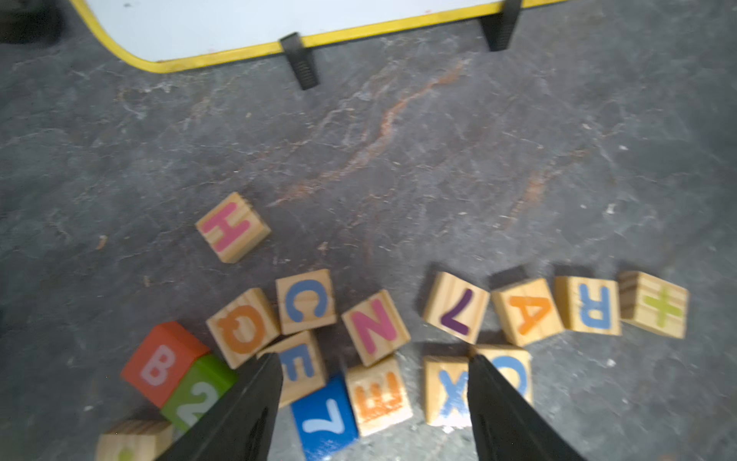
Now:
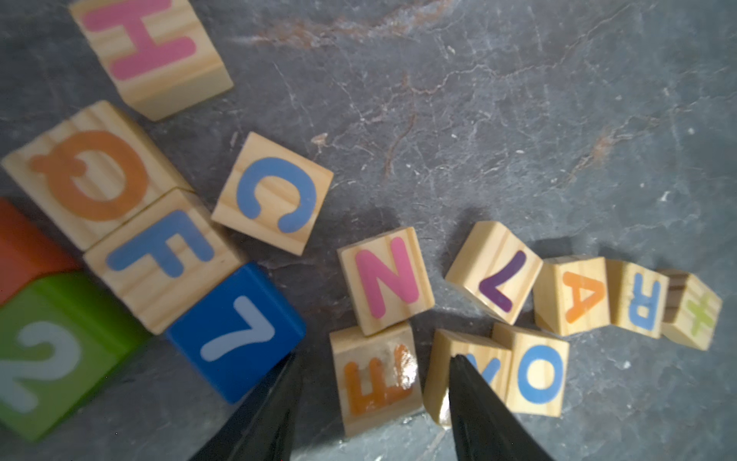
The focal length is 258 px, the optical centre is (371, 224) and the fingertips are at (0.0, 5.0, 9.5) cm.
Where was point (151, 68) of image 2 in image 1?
[232, 241]
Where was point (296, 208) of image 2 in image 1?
[318, 301]
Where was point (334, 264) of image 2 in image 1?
[345, 323]
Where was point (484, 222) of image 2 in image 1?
[440, 272]
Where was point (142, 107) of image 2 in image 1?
[230, 260]
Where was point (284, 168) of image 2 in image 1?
[304, 284]
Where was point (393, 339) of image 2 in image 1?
[385, 367]
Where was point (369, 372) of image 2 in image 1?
[371, 392]
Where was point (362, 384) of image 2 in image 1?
[367, 400]
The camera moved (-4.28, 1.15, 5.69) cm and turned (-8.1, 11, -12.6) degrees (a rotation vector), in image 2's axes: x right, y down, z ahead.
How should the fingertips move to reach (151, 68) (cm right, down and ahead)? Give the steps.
Match in image 1: (232, 241)
Lens distortion: small, but non-square pixels can throw off triangulation
Depth by eye ≈ 7.7 cm
Right of the camera ≈ -6.6 cm
Down from the camera ≈ -4.4 cm
Offset = (right, down, depth) − fingertips = (-6.6, -4.4, 7.7) − (0.0, 5.0, 9.5) = (-6.6, -9.4, -1.8) cm
Between the fingers? no
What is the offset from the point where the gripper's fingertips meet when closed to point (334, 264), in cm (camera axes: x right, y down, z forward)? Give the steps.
Match in image 1: (345, 323)
Lens distortion: small
Corrected for the turn = (345, 323) rotated by (8.1, -11, 12.6) degrees = (278, 273)
Parallax in x = 278 − 334 = -56 px
Pixels from centre = 278 − 371 = -93 px
Depth = (focal length × move right − pixels from centre × move ahead) ÷ parallax = (258 × (-4.28) − (-93) × 5.69) ÷ (-56) = (-1104.24 − (-529.17)) ÷ (-56) = -575.07 ÷ (-56) = 10.3 cm
Right of the camera = (x − centre x) × depth ÷ focal length = (334 − 371) × 10.3 ÷ 258 = -1.5 cm
Down from the camera = (y − centre y) × depth ÷ focal length = (264 − 224) × 10.3 ÷ 258 = 1.6 cm
Offset = (right, down, depth) − fingertips = (-1.5, 1.6, 10.3) − (0.0, 5.0, 9.5) = (-1.5, -3.4, 0.8) cm
Between the fingers? no
